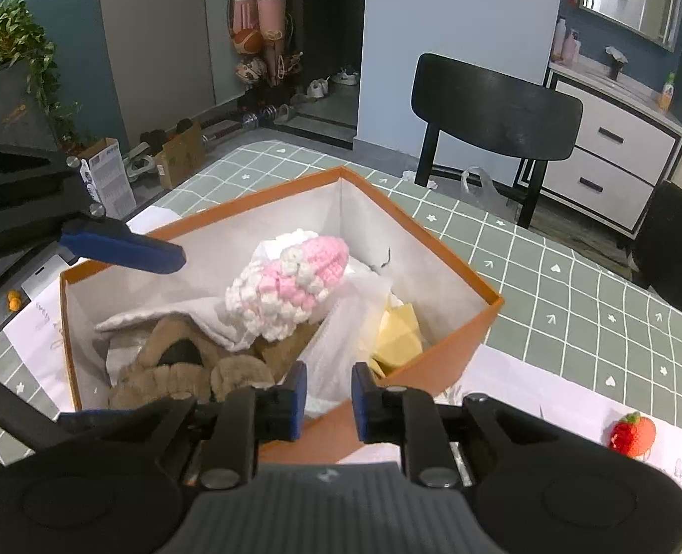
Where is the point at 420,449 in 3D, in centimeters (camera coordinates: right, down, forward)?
(1.6, 3.4, 6.7)

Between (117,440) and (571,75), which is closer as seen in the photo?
(117,440)

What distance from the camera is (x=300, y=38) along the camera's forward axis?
2392 mm

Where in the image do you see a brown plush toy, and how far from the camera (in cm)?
(187, 370), 23.4 cm

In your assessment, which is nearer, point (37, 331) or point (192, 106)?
point (37, 331)

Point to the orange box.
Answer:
(456, 355)

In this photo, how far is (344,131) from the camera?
2267mm

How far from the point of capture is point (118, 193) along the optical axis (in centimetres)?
156.0

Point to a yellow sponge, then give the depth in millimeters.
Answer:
(399,333), 315 millimeters

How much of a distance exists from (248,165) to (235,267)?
276mm

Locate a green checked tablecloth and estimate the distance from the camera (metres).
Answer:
(586, 305), 0.396 metres

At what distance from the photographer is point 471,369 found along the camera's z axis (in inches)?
13.35

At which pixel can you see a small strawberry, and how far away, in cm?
(633,433), 25.0 cm

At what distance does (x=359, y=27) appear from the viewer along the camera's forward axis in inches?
110.25

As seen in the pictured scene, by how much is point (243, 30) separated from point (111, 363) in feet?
8.913

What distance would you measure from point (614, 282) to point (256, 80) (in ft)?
8.539

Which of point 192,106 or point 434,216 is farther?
point 192,106

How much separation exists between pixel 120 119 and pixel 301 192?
2050 millimetres

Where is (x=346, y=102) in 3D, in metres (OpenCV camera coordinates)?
(0.052, -1.341, 2.656)

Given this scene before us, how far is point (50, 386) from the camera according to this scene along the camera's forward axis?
0.958ft

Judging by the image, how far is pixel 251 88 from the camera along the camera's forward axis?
7.948 feet

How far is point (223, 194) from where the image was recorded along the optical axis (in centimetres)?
52.1

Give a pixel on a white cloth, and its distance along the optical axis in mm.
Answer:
[216, 319], 271 mm
